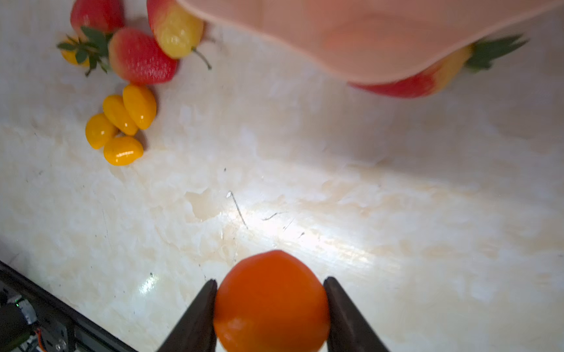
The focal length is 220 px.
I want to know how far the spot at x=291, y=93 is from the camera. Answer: Around 0.165 meters.
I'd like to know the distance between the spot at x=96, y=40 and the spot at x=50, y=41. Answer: Around 0.121 meters.
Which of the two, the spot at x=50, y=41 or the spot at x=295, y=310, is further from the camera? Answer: The spot at x=50, y=41.
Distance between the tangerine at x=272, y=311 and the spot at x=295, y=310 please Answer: Around 0.008 meters.
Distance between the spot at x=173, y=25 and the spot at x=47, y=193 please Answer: Around 0.298 meters.
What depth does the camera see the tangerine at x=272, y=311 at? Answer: Around 0.074 meters.
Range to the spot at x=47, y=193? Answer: Around 0.281 meters.
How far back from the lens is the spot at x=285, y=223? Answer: Around 0.186 meters.
